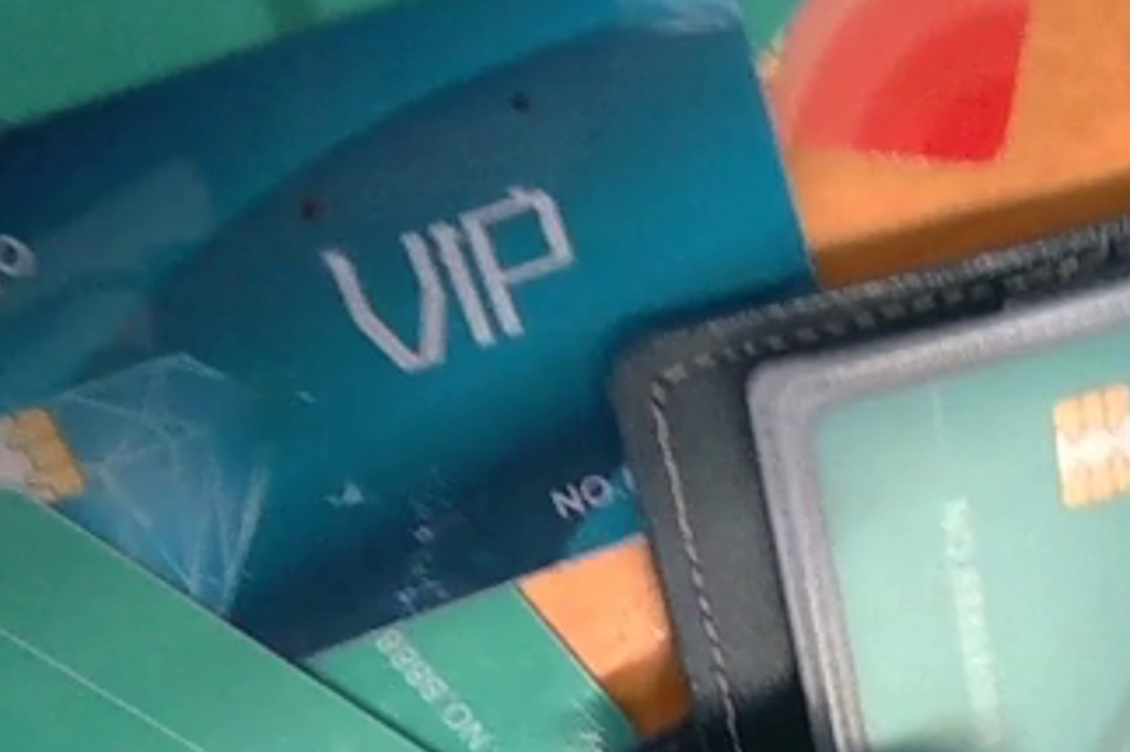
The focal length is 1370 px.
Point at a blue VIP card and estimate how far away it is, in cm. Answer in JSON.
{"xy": [281, 309], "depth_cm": 12.0}
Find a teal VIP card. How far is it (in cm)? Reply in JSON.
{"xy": [1061, 526], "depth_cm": 13.2}
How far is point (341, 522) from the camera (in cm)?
12.8
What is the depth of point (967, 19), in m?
0.126
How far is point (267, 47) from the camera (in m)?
0.114
